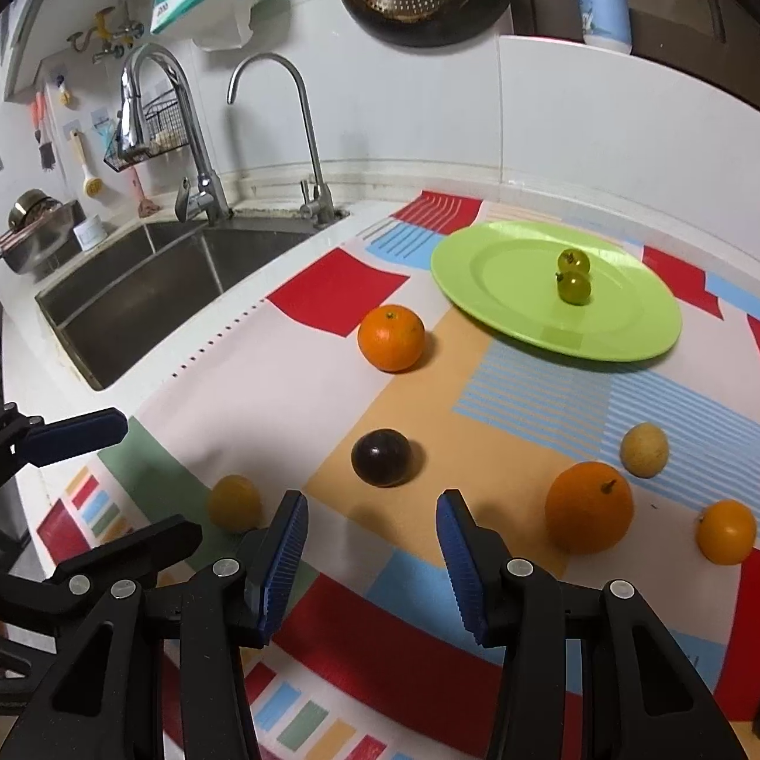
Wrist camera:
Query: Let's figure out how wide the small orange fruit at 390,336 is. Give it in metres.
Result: 0.039 m
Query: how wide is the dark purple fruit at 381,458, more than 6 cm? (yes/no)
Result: no
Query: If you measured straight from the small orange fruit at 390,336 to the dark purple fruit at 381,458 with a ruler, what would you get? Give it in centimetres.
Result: 7.5 cm
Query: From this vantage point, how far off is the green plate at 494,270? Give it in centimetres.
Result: 27.9 cm
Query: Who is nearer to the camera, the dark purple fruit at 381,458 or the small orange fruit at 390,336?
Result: the dark purple fruit
